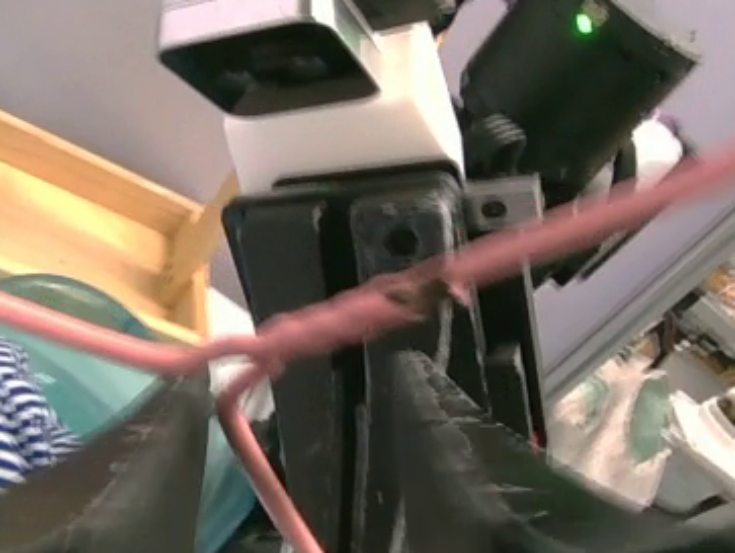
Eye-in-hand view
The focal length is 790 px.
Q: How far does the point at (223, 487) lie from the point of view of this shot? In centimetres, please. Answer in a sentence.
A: The point at (223, 487) sits 62.2 centimetres from the camera.
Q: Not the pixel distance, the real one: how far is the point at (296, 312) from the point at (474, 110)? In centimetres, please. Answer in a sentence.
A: The point at (296, 312) and the point at (474, 110) sit about 9.5 centimetres from each other.
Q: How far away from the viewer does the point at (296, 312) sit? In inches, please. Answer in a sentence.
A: From the viewpoint of this photo, the point at (296, 312) is 7.7 inches away.
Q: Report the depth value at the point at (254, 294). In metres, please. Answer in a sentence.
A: The point at (254, 294) appears at a camera distance of 0.199 metres.
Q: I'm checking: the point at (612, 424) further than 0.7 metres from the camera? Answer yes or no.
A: yes
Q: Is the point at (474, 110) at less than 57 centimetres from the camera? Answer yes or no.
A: yes
